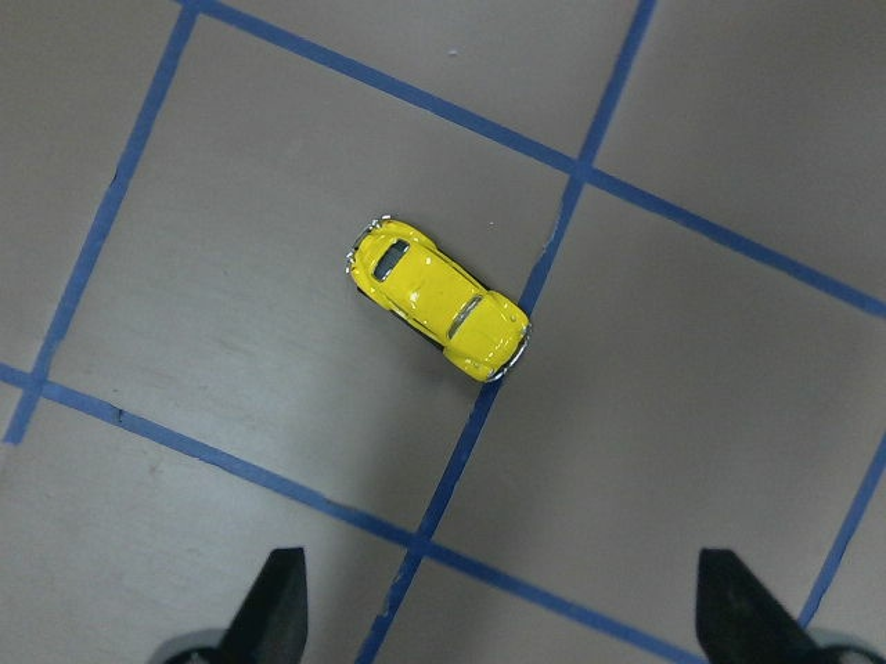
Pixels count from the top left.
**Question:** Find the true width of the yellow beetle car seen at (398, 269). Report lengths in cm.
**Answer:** I'd put it at 4.2 cm.

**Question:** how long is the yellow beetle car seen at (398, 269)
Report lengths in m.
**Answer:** Approximately 0.110 m.

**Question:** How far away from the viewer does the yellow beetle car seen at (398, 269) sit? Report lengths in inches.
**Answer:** 13.5 in from the camera.

